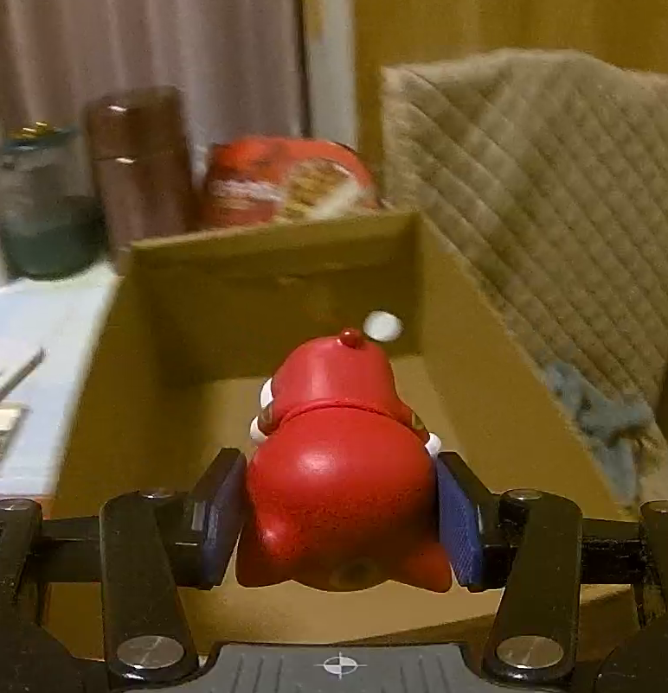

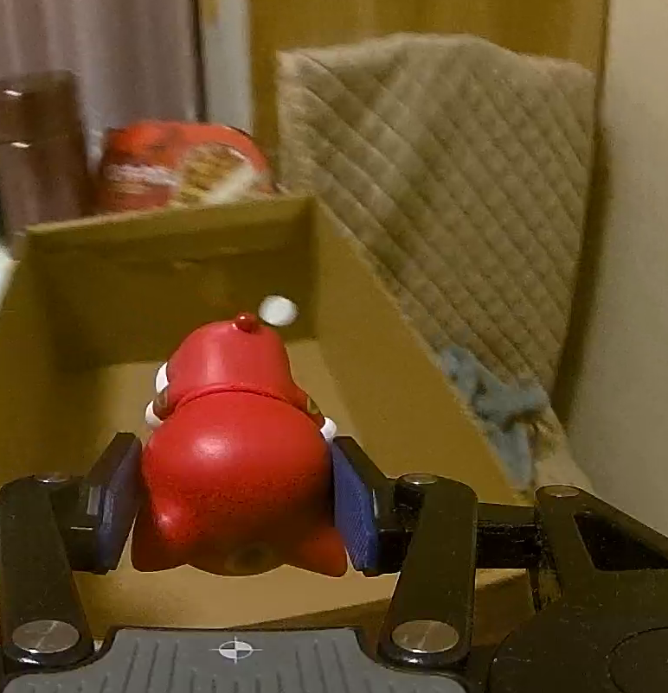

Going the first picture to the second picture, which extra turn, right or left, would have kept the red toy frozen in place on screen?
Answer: left
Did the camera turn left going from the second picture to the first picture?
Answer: yes
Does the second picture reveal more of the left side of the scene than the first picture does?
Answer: no
